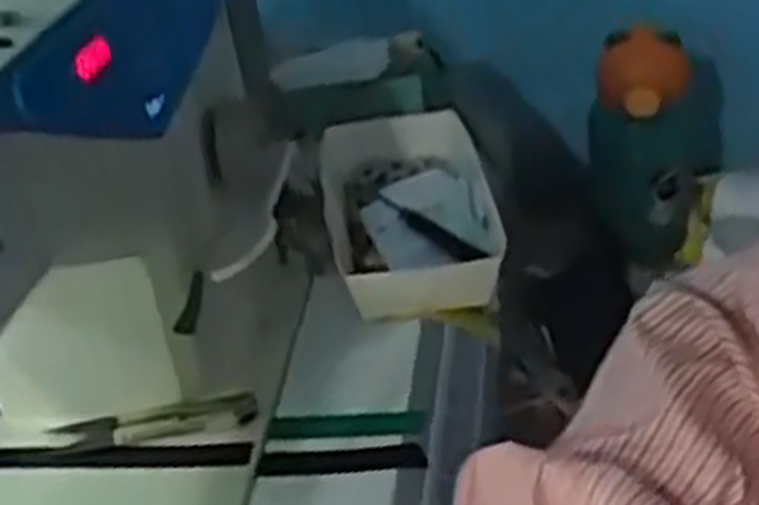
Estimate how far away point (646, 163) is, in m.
0.951
